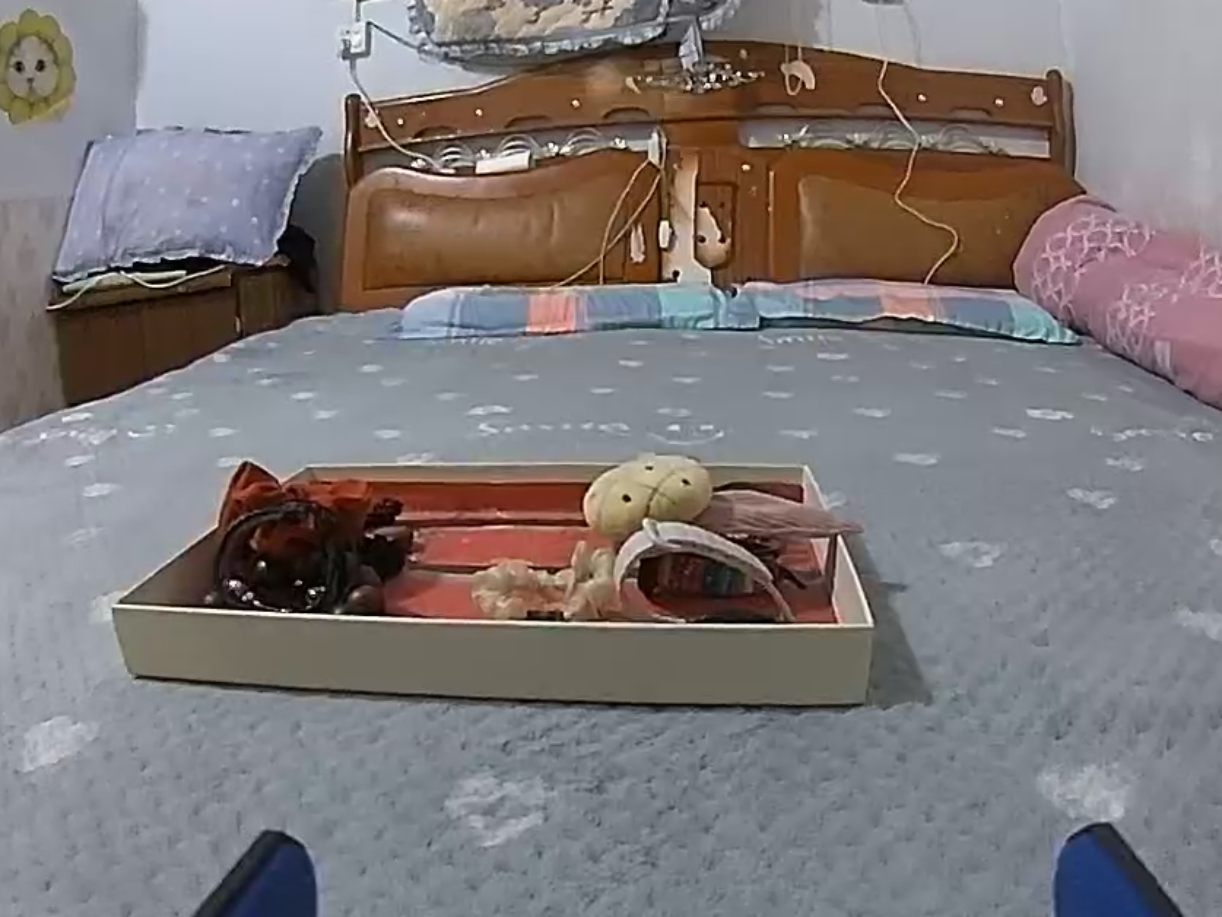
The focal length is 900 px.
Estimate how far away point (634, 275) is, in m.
1.95
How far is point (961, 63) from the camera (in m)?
1.89
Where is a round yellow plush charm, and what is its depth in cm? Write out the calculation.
Location: (641, 488)
Edges: (584, 509), (710, 478)
Apparent span = sqrt((710 - 584)**2 + (509 - 478)**2) = 130 px
Actual span ~ 5.9 cm
Depth = focal length * actual span / apparent span = 900 * 5.9 / 130 = 40.8 cm
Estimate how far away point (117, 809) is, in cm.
26.7
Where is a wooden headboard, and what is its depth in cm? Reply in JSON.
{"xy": [527, 178], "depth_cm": 195.2}
